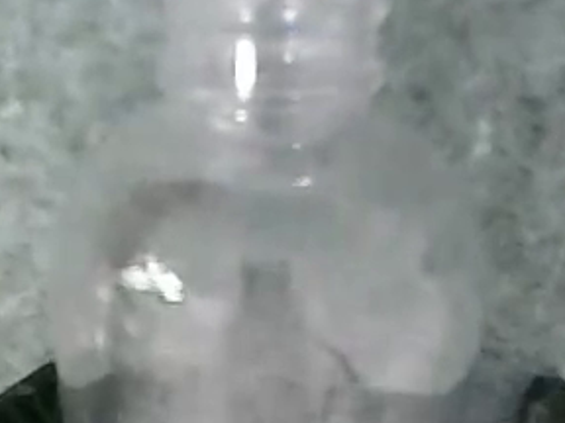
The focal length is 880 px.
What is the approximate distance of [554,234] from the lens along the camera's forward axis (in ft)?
0.382

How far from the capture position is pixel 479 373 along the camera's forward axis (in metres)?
0.123

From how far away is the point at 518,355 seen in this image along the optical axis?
12.4 centimetres

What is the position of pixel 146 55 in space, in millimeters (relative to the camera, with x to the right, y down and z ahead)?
(-17, -19, 107)

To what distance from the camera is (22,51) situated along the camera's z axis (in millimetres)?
106

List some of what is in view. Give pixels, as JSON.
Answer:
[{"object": "uncapped bottle", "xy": [265, 357]}]

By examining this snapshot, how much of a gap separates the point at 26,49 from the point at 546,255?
0.071m

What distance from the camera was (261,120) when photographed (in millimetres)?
107

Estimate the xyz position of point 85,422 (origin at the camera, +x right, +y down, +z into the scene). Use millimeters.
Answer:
(-26, 28, 116)

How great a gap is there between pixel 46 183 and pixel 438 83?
5.1 cm

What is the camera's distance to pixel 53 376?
11.7 cm

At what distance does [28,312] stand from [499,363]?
2.55 inches

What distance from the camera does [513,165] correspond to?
0.371 ft

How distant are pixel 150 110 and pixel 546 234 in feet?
0.173

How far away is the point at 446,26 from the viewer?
0.348 ft
